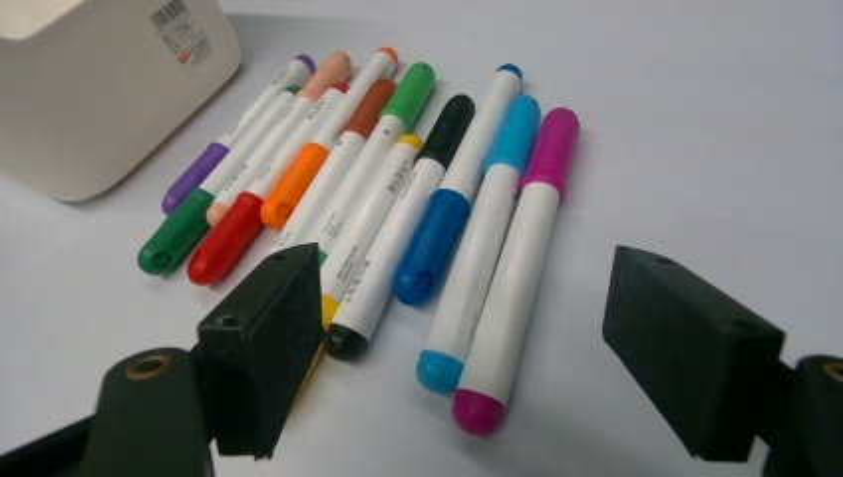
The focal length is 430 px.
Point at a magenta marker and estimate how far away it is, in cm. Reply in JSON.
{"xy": [488, 378], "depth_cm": 12.9}
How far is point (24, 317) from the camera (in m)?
0.222
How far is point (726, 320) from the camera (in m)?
0.066
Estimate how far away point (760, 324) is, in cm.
6.5
